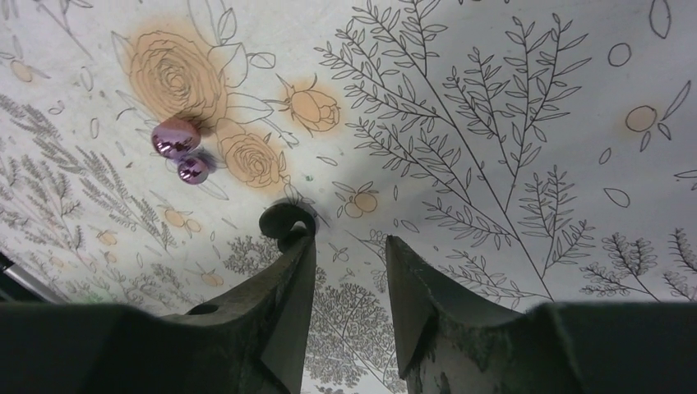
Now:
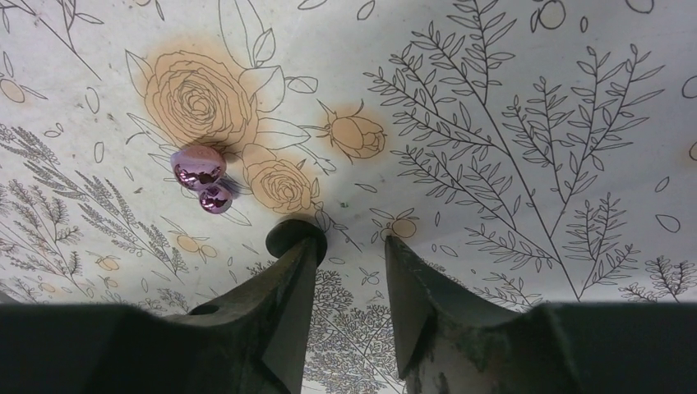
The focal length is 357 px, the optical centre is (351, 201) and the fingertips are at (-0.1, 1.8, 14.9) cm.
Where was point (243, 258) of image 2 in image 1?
[224, 232]
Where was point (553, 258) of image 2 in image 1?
[511, 234]
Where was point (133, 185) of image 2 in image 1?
[125, 160]
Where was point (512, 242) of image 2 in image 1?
[469, 217]
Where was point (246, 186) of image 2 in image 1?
[222, 160]
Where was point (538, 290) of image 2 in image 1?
[501, 270]
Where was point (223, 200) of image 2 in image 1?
[198, 172]
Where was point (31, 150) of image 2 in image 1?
[38, 127]
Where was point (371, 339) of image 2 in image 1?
[348, 320]
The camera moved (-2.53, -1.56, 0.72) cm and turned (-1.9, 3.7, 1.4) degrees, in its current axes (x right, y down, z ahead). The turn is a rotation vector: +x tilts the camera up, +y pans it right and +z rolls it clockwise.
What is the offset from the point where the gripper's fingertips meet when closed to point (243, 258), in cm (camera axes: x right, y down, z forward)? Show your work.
Same point in image 1: (224, 232)
Lens distortion: small
Corrected for the turn = (224, 232) rotated by (1.9, -3.7, -1.4) degrees = (198, 224)
Parallax in x = 198 - 243 = -45 px
Pixels from centre = 198 - 351 = -153 px
Depth = (focal length * move right - pixels from centre * move ahead) / parallax = (357 * (-2.53) - (-153) * 0.72) / (-45) = (-903.21 - (-110.16)) / (-45) = -793.05 / (-45) = 17.6 cm
Right of the camera = (x - centre x) * depth / focal length = (243 - 351) * 17.6 / 357 = -5.3 cm
Down from the camera = (y - centre y) * depth / focal length = (258 - 201) * 17.6 / 357 = 2.8 cm
From the fingertips = (right, down, depth) - fingertips = (-5.3, 2.8, 17.6) - (-0.1, 1.8, 14.9) = (-5.2, 1.0, 2.7) cm
Is that point where the fingertips would close? no
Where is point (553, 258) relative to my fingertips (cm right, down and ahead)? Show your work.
Same point in image 1: (511, 234)
Lens distortion: small
Corrected for the turn = (511, 234) rotated by (1.9, -3.7, -1.4) degrees = (484, 218)
Parallax in x = 484 - 553 = -69 px
Pixels from centre = 484 - 351 = 133 px
Depth = (focal length * move right - pixels from centre * move ahead) / parallax = (357 * (-2.53) - 133 * 0.72) / (-69) = (-903.21 - 95.76) / (-69) = -998.97 / (-69) = 14.5 cm
Right of the camera = (x - centre x) * depth / focal length = (553 - 351) * 14.5 / 357 = 8.2 cm
Down from the camera = (y - centre y) * depth / focal length = (258 - 201) * 14.5 / 357 = 2.3 cm
From the fingertips = (right, down, depth) - fingertips = (8.2, 2.3, 14.5) - (-0.1, 1.8, 14.9) = (8.3, 0.5, -0.4) cm
Is that point where the fingertips would close? no
